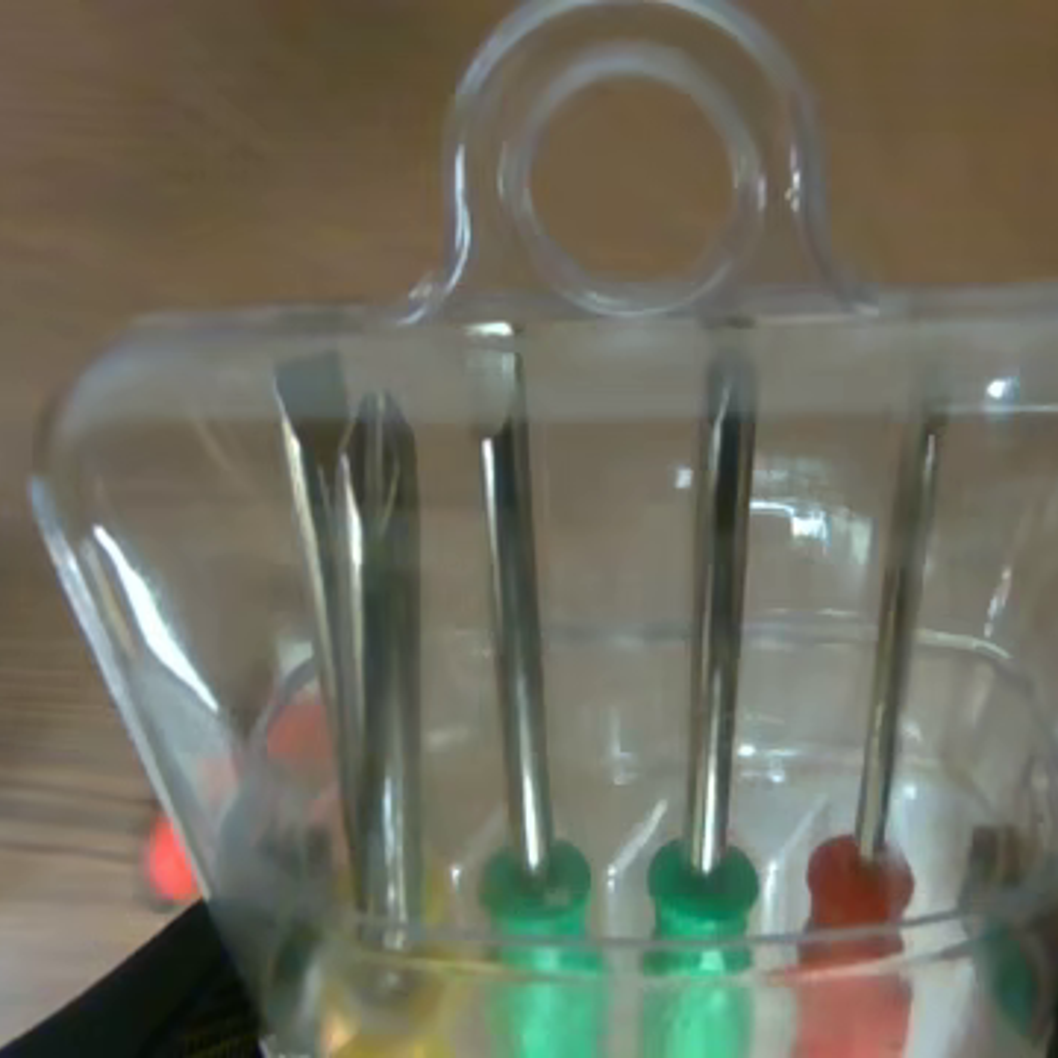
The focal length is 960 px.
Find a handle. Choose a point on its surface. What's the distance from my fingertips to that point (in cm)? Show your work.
Where the fingertips would meet: pixel (633, 875), depth ≈ 9.5 cm
Handle: pixel (674, 54), depth ≈ 23.1 cm
Forward = object depth − fingertip depth = 23.1 − 9.5 = 13.6 cm
Right of the fingertips ≈ 1.0 cm
Down from the fingertips ≈ -15.0 cm
Total distance = √(forward² + right² + down²) = √(13.6² + 1.0² + (-15.0)²) = 20.3 cm
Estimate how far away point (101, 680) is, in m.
0.266
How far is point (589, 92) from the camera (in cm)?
23.3
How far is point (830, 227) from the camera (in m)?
0.242
